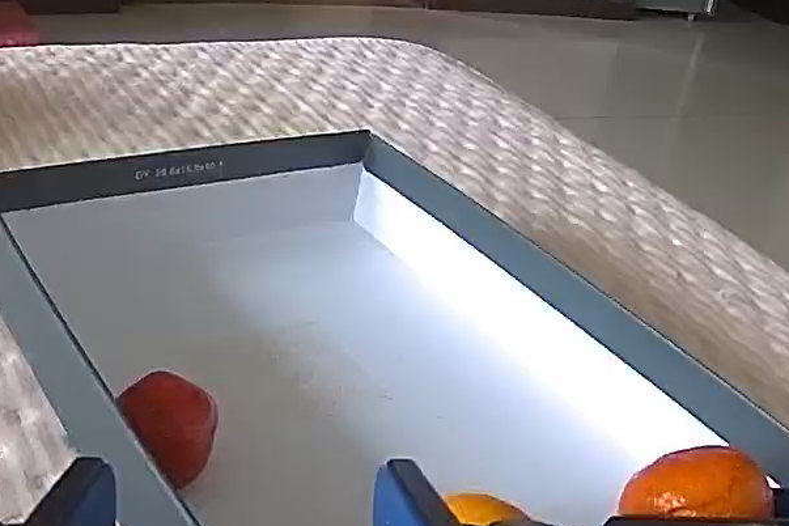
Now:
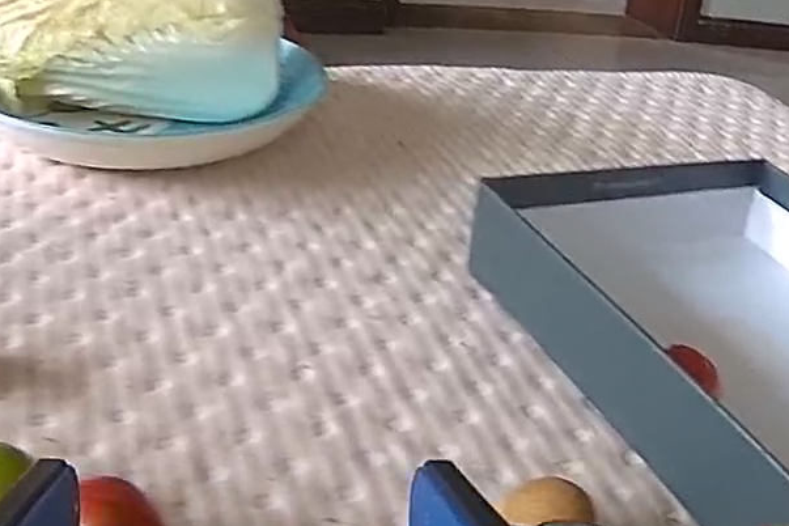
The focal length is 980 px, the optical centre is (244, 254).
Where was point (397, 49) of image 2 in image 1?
[131, 26]
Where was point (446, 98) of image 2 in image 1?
[44, 81]
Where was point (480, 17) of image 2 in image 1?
out of view
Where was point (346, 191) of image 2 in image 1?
out of view
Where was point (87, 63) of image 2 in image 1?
out of view
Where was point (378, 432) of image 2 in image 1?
out of view
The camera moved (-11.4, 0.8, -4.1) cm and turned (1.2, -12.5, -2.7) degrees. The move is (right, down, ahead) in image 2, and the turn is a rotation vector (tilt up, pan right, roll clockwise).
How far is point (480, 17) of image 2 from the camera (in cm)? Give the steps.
Same point in image 1: out of view, so can't triangulate
Estimated depth ≈ 263.4 cm
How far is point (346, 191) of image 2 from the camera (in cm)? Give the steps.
Same point in image 1: out of view, so can't triangulate
Estimated depth ≈ 47.3 cm
